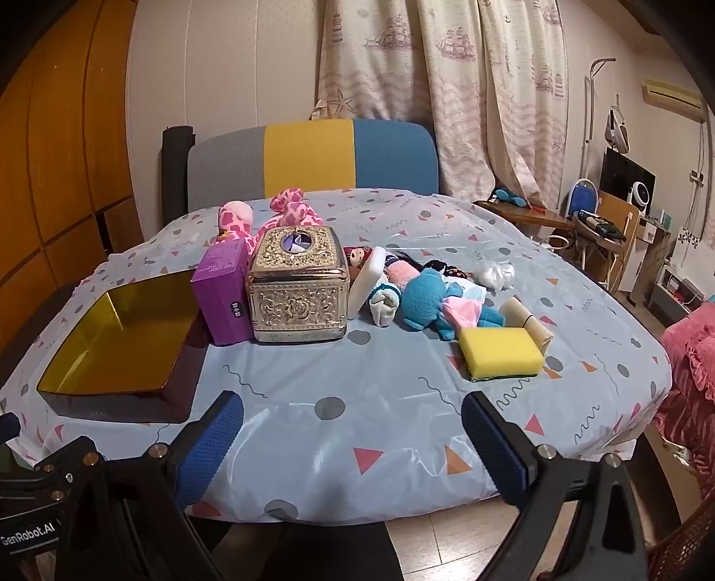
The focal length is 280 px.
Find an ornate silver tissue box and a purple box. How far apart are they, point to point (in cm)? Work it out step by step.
Ornate silver tissue box: at (297, 291), depth ≈ 30.3 cm
Purple box: at (223, 291), depth ≈ 30.1 cm
Gap in the image plane ≈ 9.1 cm
Depth gap = 30.3 - 30.1 = 0.2 cm
Total distance = sqrt(gap in the image plane^2 + depth gap^2) = sqrt(9.1^2 + 0.2^2) = 9.1 cm
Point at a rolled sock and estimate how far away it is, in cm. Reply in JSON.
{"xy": [384, 304], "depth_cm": 36.5}
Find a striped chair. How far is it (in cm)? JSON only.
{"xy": [313, 157], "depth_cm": 99.7}
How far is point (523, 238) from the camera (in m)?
0.757
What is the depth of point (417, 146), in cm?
102.3
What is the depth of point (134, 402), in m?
0.205
